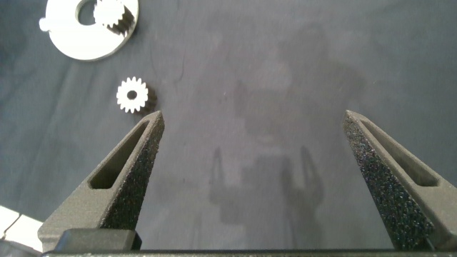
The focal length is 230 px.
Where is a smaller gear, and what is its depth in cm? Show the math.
Position in the image: (137, 98)
Endpoints: (136, 78), (136, 111)
Size in pixels = 111 − 78 = 33 px
Physical size ≈ 4.2 cm
Distance from the camera = focal length × physical size ÷ size in pixels = 230 × 4.2 ÷ 33 = 29.3 cm
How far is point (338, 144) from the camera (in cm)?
26.9
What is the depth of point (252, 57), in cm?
29.4
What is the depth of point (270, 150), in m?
0.28
